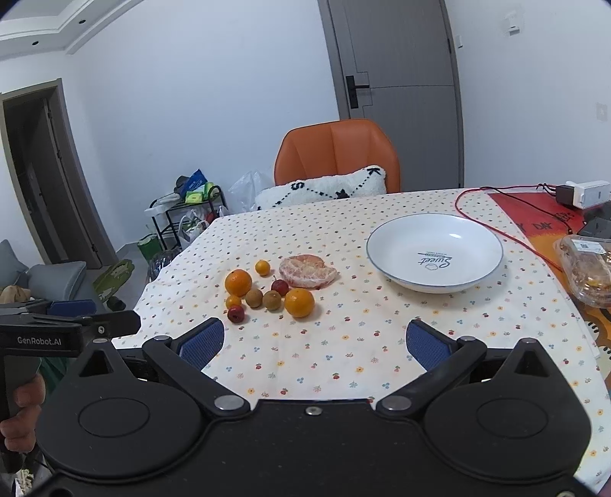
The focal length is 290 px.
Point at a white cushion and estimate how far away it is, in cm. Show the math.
Pixel: (366, 182)
Opposite edges: (257, 195), (384, 178)
Size in pixels = √((384 − 257)² + (195 − 178)²) = 128 px
Physical size ≈ 46.7 cm
Depth = focal length × physical size ÷ size in pixels = 290 × 46.7 ÷ 128 = 105.8 cm
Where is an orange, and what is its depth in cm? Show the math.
Pixel: (300, 299)
Opposite edges: (284, 302), (314, 302)
Size in pixels = 314 − 284 = 30 px
Physical size ≈ 3.8 cm
Depth = focal length × physical size ÷ size in pixels = 290 × 3.8 ÷ 30 = 36.7 cm
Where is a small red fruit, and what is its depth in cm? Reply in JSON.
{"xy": [236, 311], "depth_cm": 36.8}
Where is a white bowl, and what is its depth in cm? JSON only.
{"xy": [427, 252], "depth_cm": 42.8}
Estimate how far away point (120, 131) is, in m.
1.955
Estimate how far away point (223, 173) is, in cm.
211.2
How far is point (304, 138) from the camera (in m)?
1.059
